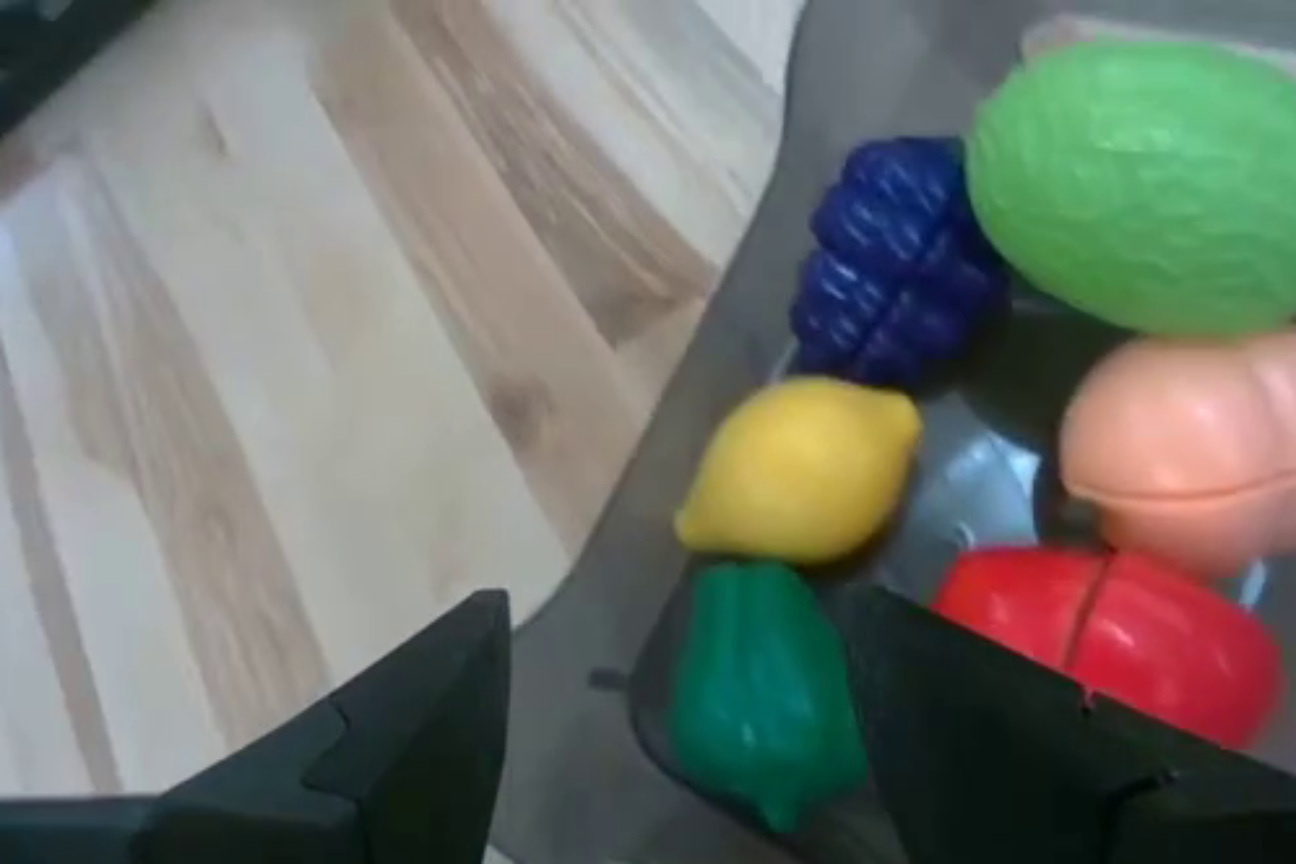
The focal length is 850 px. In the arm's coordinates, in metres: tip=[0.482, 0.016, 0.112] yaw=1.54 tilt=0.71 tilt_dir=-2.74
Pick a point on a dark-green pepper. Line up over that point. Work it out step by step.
Dark-green pepper: at (753, 690)
Spot straight below the gripper: (774, 652)
Error right in the image ≈ -0.005 m
Error up in the image ≈ -0.008 m
Image right, in the arm's axes = (cos(yaw), sin(yaw)) = (cos(1.54), sin(1.54)) = (0.031, 1.000)
Image up, in the arm's axes = (-sin(yaw), cos(yaw)) = (-1.000, 0.031)
Move = error right × image right + error up × image up = -0.005 × (0.031, 1.000) + (-0.008) × (-1.000, 0.031) = (0.008, -0.005) m
Goal = tip + move = (0.482, 0.016) + (0.008, -0.005) = (0.490, 0.011) m
Length of the move = √(0.008² + (-0.005)²) = 0.009 m
Lined up already (within 0.02 m)? 0.009 < 0.02, so yes
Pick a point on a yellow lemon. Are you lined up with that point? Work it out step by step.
Yellow lemon: at (800, 469)
Spot straight below the gripper: (774, 652)
Error right in the image ≈ 0.008 m
Error up in the image ≈ 0.040 m
Image right, in the arm's axes = (cos(yaw), sin(yaw)) = (cos(1.54), sin(1.54)) = (0.031, 1.000)
Image up, in the arm's axes = (-sin(yaw), cos(yaw)) = (-1.000, 0.031)
Move = error right × image right + error up × image up = 0.008 × (0.031, 1.000) + 0.040 × (-1.000, 0.031) = (-0.040, 0.009) m
Goal = tip + move = (0.482, 0.016) + (-0.040, 0.009) = (0.442, 0.025) m
Length of the move = √((-0.040)² + 0.009²) = 0.041 m
Lined up (within 0.02 m)? 0.041 ≥ 0.02, so no
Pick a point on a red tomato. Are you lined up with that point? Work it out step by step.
Red tomato: at (1104, 638)
Spot straight below the gripper: (774, 652)
Error right in the image ≈ 0.061 m
Error up in the image ≈ 0.000 m
Image right, in the arm's axes = (cos(yaw), sin(yaw)) = (cos(1.54), sin(1.54)) = (0.031, 1.000)
Image up, in the arm's axes = (-sin(yaw), cos(yaw)) = (-1.000, 0.031)
Move = error right × image right + error up × image up = 0.061 × (0.031, 1.000) + 0.000 × (-1.000, 0.031) = (0.002, 0.061) m
Goal = tip + move = (0.482, 0.016) + (0.002, 0.061) = (0.484, 0.077) m
Length of the move = √(0.002² + 0.061²) = 0.061 m
Lined up (within 0.02 m)? 0.061 ≥ 0.02, so no
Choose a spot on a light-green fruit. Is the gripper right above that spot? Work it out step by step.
Light-green fruit: at (1172, 178)
Spot straight below the gripper: (774, 652)
Error right in the image ≈ 0.079 m
Error up in the image ≈ 0.077 m
Image right, in the arm's axes = (cos(yaw), sin(yaw)) = (cos(1.54), sin(1.54)) = (0.031, 1.000)
Image up, in the arm's axes = (-sin(yaw), cos(yaw)) = (-1.000, 0.031)
Move = error right × image right + error up × image up = 0.079 × (0.031, 1.000) + 0.077 × (-1.000, 0.031) = (-0.075, 0.081) m
Goal = tip + move = (0.482, 0.016) + (-0.075, 0.081) = (0.407, 0.097) m
Length of the move = √((-0.075)² + 0.081²) = 0.110 m
Lined up (within 0.02 m)? 0.110 ≥ 0.02, so no
